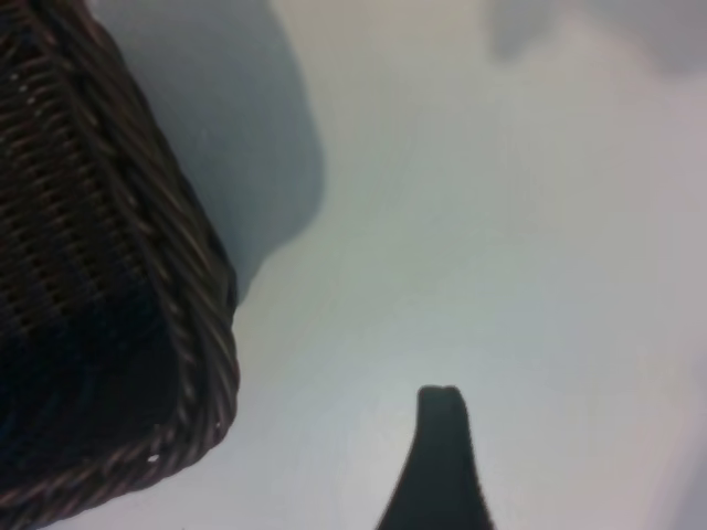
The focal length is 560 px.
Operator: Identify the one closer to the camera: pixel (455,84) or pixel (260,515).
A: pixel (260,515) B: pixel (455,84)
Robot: B
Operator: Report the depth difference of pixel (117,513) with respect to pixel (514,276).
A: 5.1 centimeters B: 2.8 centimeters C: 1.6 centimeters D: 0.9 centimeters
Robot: A
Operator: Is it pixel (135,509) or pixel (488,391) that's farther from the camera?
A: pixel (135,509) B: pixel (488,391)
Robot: A
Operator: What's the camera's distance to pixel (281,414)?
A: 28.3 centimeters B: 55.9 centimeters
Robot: A
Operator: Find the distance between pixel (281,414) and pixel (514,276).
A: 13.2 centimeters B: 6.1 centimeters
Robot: A
